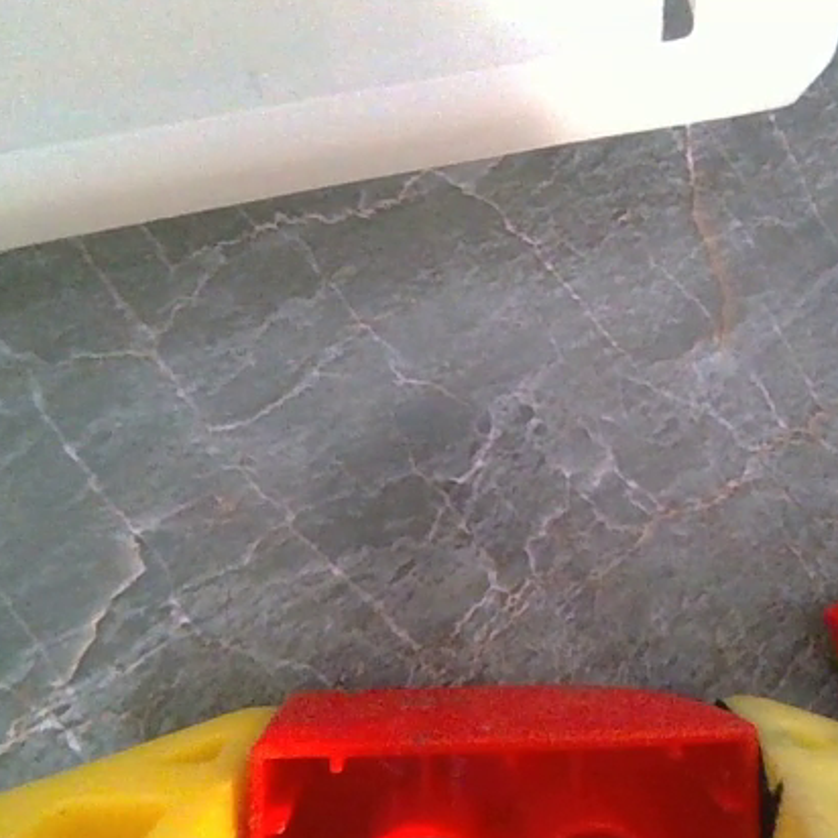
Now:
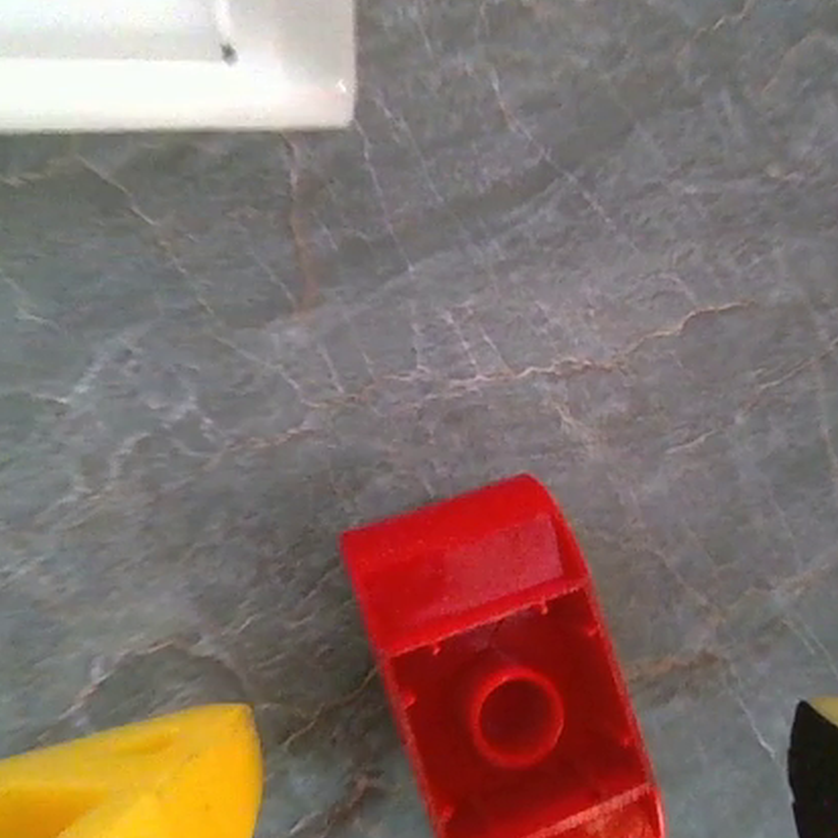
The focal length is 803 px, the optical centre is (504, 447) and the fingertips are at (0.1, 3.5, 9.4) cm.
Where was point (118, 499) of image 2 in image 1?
[542, 595]
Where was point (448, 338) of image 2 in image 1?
out of view
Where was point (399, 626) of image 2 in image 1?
out of view
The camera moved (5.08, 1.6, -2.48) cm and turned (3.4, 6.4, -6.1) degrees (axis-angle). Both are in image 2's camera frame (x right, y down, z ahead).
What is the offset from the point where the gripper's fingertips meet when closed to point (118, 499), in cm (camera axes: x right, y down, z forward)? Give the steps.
Match in image 1: (542, 595)
Lens distortion: small
Corrected for the turn = (542, 595) rotated by (-3.4, -6.4, 6.1) degrees = (433, 644)
Disparity in x = 433 - 118 = 315 px
Pixels from centre = 433 - 504 = -71 px
Depth = (focal length * move right - pixels from centre * move ahead) / disparity = (803 * 5.08 - (-71) * (-2.48)) / 315 = (4079.24 - 176.08) / 315 = 3903.16 / 315 = 12.4 cm
Right of the camera = (x - centre x) * depth / focal length = (118 - 504) * 12.4 / 803 = -6.0 cm
Down from the camera = (y - centre y) * depth / focal length = (499 - 447) * 12.4 / 803 = 0.8 cm
Offset = (right, down, depth) - fingertips = (-6.0, 0.8, 12.4) - (0.1, 3.5, 9.4) = (-6.1, -2.7, 3.0) cm
If I closed now, would that point be between the fingertips? no
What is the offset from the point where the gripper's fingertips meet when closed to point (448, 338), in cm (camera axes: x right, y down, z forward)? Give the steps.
Match in image 1: out of view, so can't triangulate
Estimated depth: about 13.6 cm
Right of the camera = (x - centre x) * depth / focal length = (448 - 504) * 13.6 / 803 = -0.9 cm
Down from the camera = (y - centre y) * depth / focal length = (338 - 447) * 13.6 / 803 = -1.8 cm
Offset = (right, down, depth) - fingertips = (-0.9, -1.8, 13.6) - (0.1, 3.5, 9.4) = (-1.0, -5.3, 4.2) cm
If I closed now, would that point be between the fingertips? no
